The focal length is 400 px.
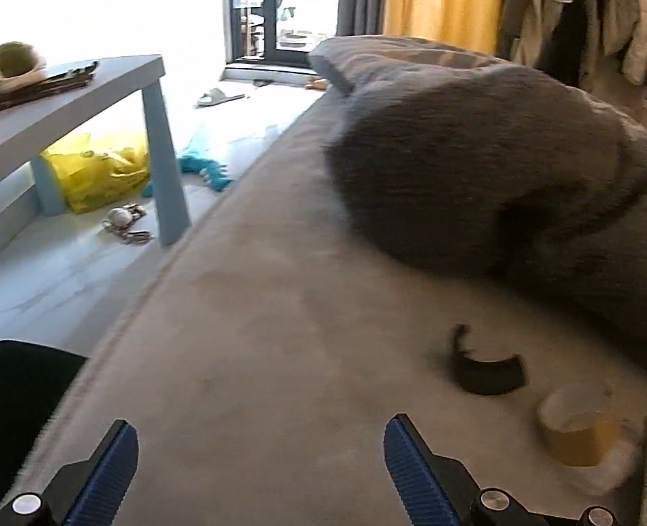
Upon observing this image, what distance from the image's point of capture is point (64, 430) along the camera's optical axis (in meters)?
0.15

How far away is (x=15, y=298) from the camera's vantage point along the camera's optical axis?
0.75 metres

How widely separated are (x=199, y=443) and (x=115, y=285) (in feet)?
2.57

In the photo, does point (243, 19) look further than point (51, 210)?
Yes

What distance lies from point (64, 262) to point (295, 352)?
36.06 inches

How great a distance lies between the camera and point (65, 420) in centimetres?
15.9

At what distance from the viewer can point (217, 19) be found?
72.56 inches

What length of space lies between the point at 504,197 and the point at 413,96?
0.07 meters

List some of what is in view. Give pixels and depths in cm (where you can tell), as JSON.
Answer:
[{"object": "grey fleece blanket", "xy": [523, 187], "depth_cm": 19.9}, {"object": "brown tape roll", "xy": [578, 423], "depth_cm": 15.4}, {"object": "bare mattress", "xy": [262, 331], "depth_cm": 20.3}, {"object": "crumpled white tissue", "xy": [608, 472]}, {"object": "black curved scrap", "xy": [490, 374], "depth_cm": 19.7}]

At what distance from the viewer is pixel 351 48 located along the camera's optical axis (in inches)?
22.08

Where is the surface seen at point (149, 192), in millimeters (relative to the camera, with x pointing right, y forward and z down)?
(-495, 1075, -216)

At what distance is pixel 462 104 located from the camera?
0.647ft

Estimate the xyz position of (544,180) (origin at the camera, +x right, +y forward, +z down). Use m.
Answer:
(0.123, 0.195, -0.048)

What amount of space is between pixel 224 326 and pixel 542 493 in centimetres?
18.9

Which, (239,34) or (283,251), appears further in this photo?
(239,34)

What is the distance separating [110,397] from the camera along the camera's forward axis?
167 mm

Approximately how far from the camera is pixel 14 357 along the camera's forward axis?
0.34 meters

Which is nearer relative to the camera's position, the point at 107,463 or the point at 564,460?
the point at 107,463
